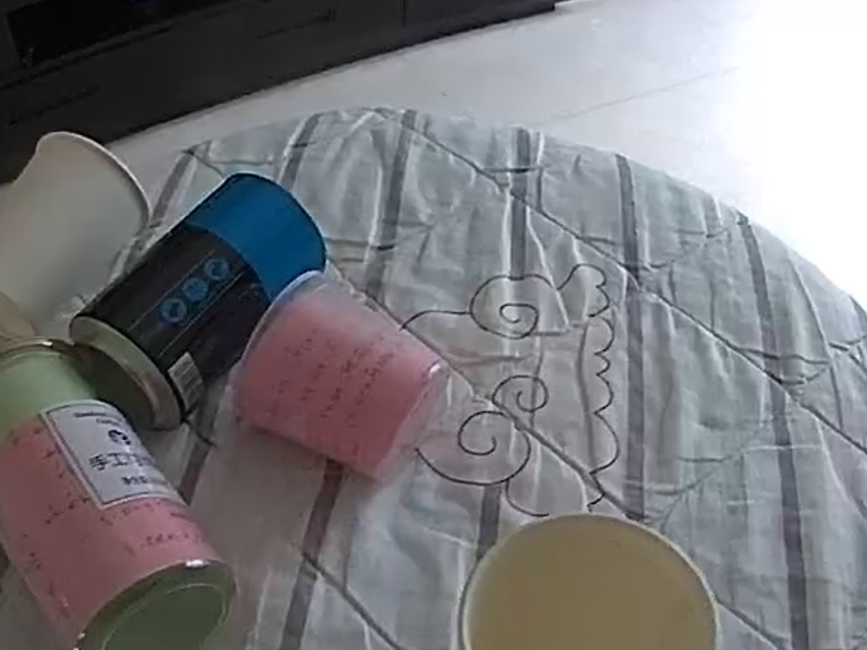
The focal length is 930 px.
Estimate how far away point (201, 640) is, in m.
0.331
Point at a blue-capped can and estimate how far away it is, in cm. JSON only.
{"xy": [174, 325], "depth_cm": 36.6}
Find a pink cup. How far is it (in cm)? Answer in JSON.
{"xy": [333, 373], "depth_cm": 35.4}
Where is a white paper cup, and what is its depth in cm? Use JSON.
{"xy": [591, 629], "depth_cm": 26.0}
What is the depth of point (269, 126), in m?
0.541
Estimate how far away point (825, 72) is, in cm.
192.4
